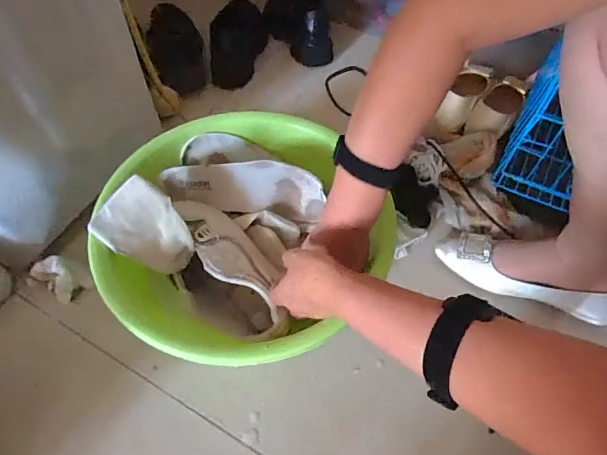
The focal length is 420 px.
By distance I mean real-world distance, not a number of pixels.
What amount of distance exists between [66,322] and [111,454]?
187mm

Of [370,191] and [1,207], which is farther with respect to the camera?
[1,207]

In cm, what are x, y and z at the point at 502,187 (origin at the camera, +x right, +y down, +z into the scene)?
(32.1, -6.4, 67.5)

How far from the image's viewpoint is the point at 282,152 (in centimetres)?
63.5

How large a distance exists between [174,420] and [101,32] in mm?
527

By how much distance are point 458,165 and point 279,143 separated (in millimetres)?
307

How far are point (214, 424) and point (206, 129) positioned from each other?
0.390m

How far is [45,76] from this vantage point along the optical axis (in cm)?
53.0

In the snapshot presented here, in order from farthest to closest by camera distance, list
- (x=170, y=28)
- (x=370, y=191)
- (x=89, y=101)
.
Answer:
(x=170, y=28), (x=89, y=101), (x=370, y=191)

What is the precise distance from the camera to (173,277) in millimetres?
511

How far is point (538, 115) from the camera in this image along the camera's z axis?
1.868 ft

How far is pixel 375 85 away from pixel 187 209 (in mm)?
324

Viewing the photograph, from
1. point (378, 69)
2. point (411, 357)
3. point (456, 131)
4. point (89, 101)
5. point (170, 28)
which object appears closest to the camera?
point (411, 357)

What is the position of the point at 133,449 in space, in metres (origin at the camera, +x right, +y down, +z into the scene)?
(-0.200, 0.261, 0.505)

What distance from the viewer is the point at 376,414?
20.62 inches

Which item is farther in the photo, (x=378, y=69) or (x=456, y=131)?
(x=456, y=131)

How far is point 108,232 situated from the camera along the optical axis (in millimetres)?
484

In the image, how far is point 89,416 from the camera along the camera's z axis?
1.741 feet

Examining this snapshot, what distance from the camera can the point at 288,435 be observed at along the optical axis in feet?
1.689

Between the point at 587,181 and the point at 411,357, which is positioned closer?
the point at 411,357

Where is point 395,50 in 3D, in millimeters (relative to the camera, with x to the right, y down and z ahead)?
(73, -140, 333)

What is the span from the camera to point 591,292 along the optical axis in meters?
0.546

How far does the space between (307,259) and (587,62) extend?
29.2 cm
